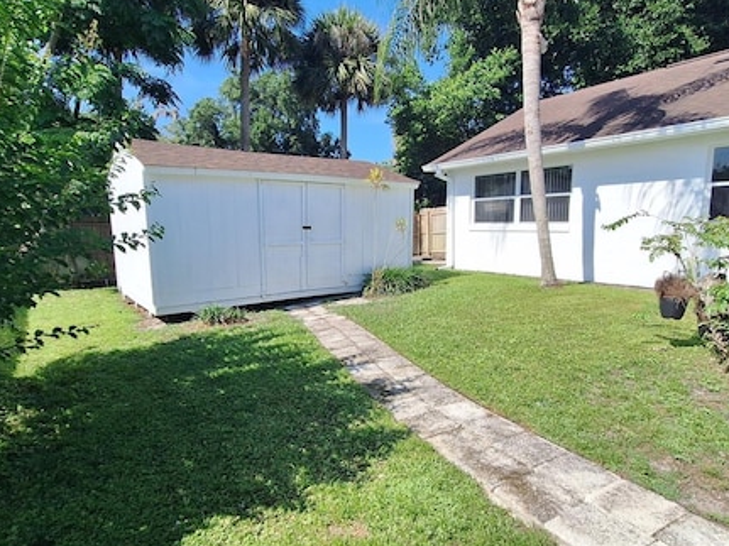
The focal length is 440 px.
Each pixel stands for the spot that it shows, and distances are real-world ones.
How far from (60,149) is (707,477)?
4174 mm

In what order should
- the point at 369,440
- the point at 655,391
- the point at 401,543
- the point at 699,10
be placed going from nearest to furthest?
the point at 401,543
the point at 369,440
the point at 655,391
the point at 699,10

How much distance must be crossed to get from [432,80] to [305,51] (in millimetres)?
5193

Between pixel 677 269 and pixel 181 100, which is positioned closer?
pixel 677 269

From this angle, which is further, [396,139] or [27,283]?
[396,139]

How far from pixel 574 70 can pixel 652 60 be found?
2.72 metres

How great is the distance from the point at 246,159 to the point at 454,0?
4.69 meters

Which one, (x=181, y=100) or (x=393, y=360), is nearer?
(x=393, y=360)

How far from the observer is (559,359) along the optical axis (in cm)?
445

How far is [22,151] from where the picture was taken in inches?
93.7

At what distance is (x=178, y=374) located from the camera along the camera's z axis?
435cm

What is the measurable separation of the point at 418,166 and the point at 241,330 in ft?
47.4

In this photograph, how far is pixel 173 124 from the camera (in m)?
28.0

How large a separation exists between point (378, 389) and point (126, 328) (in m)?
4.18

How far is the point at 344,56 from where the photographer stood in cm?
1775

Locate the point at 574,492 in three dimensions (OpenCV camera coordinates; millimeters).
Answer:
(1175, 1232, 2449)

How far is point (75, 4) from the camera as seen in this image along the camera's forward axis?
3625mm

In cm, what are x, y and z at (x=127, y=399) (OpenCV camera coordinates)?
(-201, 108, 376)

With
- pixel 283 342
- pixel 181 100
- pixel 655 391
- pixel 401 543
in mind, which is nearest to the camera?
pixel 401 543

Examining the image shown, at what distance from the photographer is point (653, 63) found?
51.8 feet

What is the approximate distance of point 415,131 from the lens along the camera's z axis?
17.8 m

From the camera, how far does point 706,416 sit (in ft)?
10.4

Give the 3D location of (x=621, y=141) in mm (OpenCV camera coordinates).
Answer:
(4512, -2312, 7725)
